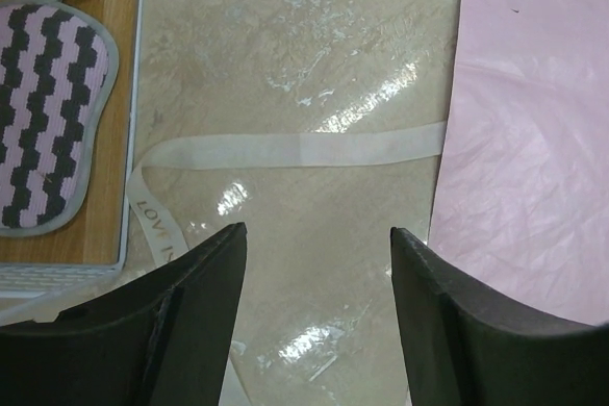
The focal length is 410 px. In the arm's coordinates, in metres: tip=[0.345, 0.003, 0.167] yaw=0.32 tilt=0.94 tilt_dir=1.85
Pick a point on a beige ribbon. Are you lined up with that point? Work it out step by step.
Beige ribbon: at (303, 149)
Where the gripper would land if it went straight down: (312, 220)
Offset right in the picture: about -0.008 m
Offset up in the picture: about 0.053 m
Picture right, in the arm's axes = (cos(yaw), sin(yaw)) = (cos(0.32), sin(0.32)) = (0.949, 0.315)
Picture up, in the arm's axes = (-sin(yaw), cos(yaw)) = (-0.315, 0.949)
Move = offset right * picture right + offset up * picture up = -0.008 * (0.949, 0.315) + 0.053 * (-0.315, 0.949) = (-0.024, 0.048) m
New position = tip + move = (0.345, 0.003) + (-0.024, 0.048) = (0.321, 0.051) m
Distance to move = sqrt((-0.024)^2 + 0.048^2) = 0.054 m
Lined up (within 0.02 m)? 0.054 >= 0.02, so no
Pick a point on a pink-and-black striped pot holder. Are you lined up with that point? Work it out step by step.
Pink-and-black striped pot holder: at (47, 113)
Where the gripper would land if it went straight down: (312, 220)
Offset right in the picture: about -0.170 m
Offset up in the picture: about 0.069 m
Picture right, in the arm's axes = (cos(yaw), sin(yaw)) = (cos(0.32), sin(0.32)) = (0.949, 0.315)
Picture up, in the arm's axes = (-sin(yaw), cos(yaw)) = (-0.315, 0.949)
Move = offset right * picture right + offset up * picture up = -0.170 * (0.949, 0.315) + 0.069 * (-0.315, 0.949) = (-0.183, 0.012) m
New position = tip + move = (0.345, 0.003) + (-0.183, 0.012) = (0.162, 0.015) m
Distance to move = sqrt((-0.183)^2 + 0.012^2) = 0.183 m
Lined up (within 0.02 m)? 0.183 >= 0.02, so no
